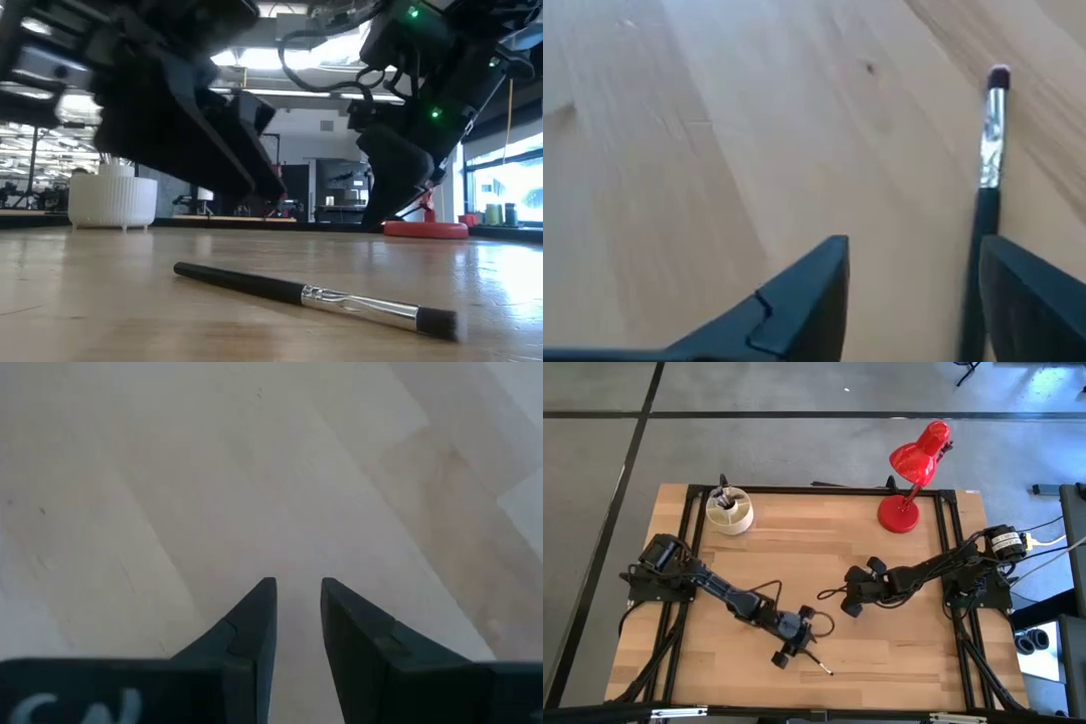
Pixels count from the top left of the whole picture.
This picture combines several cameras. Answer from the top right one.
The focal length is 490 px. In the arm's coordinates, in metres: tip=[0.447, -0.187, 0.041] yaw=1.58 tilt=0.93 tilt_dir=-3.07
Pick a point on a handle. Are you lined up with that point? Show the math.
Handle: at (982, 225)
Going straight down, the gripper lands at: (908, 319)
Gap right in the picture ≈ 0.025 m
Gap up in the picture ≈ 0.029 m
Picture right, in the arm's axes = (cos(yaw), sin(yaw)) = (cos(1.58), sin(1.58)) = (-0.009, 1.000)
Picture up, in the arm's axes = (-sin(yaw), cos(yaw)) = (-1.000, -0.009)
Move = gap right × picture right + gap up × picture up = 0.025 × (-0.009, 1.000) + 0.029 × (-1.000, -0.009) = (-0.029, 0.025) m
Target = tip + move = (0.447, -0.187) + (-0.029, 0.025) = (0.418, -0.162) m
Length of the move = √((-0.029)² + 0.025²) = 0.038 m
Lined up (within 0.02 m)? 0.038 ≥ 0.02, so no
